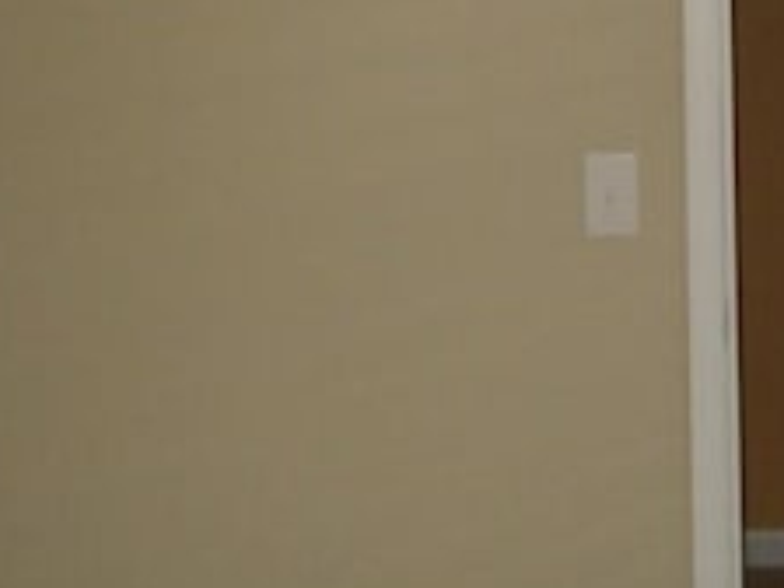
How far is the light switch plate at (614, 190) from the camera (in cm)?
262.9
